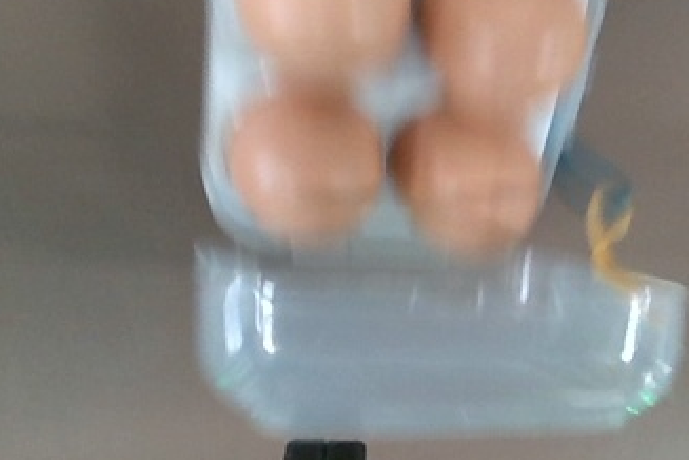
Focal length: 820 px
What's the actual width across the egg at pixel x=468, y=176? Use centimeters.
3.8
